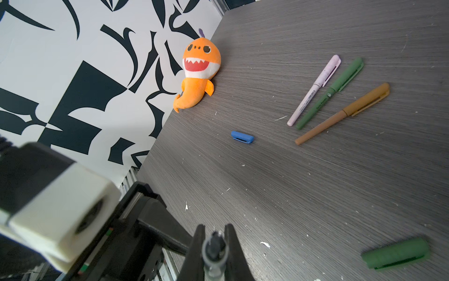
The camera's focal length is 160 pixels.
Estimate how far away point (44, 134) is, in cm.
48.3
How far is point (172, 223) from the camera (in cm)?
13.8
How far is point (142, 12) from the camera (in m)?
0.53
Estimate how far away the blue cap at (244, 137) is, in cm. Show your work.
Actual size ≈ 5.6 cm
Edges: (230, 134), (253, 140)
Apparent size = √((253 − 230)² + (140 − 134)²) = 24 px
Depth = focal length × actual size ÷ apparent size = 160 × 5.6 ÷ 24 = 37.3 cm
